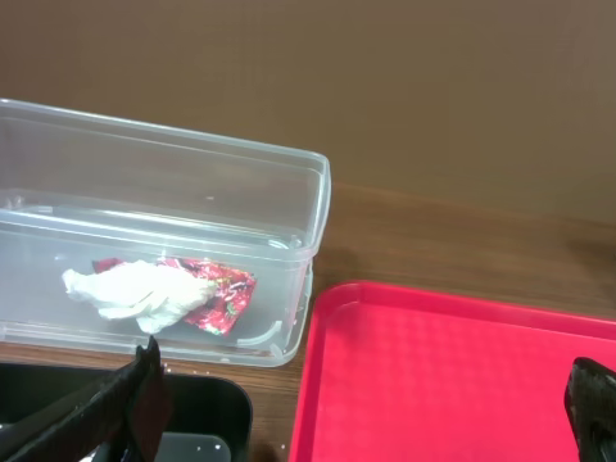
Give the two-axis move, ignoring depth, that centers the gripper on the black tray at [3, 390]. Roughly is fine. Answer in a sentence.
You point straight at the black tray after moving 8 inches to the left and 4 inches down.
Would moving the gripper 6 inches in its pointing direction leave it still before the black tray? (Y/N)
N.
